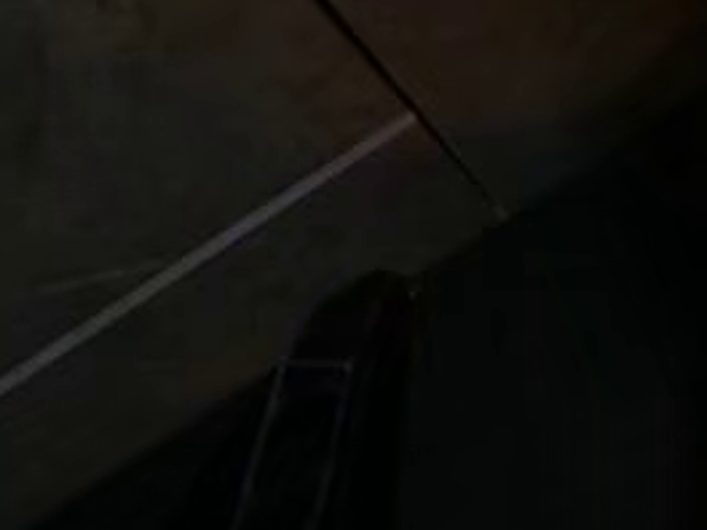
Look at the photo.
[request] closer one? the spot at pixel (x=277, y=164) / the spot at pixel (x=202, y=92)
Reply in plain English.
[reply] Measured from the camera, the closer of the spot at pixel (x=277, y=164) and the spot at pixel (x=202, y=92) is the spot at pixel (x=202, y=92).
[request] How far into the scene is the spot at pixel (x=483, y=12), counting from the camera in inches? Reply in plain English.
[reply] The distance from the camera to the spot at pixel (x=483, y=12) is 12.9 inches.
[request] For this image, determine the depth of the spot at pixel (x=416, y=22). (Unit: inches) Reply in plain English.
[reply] The image puts the spot at pixel (x=416, y=22) at a depth of 12.2 inches.
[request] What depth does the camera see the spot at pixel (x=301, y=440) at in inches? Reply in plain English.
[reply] The spot at pixel (x=301, y=440) has a depth from the camera of 3.2 inches.
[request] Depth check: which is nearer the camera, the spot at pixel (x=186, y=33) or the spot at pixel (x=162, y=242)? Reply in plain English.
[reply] Looking at the spot at pixel (x=186, y=33) and the spot at pixel (x=162, y=242), the camera sits closer to the spot at pixel (x=186, y=33).
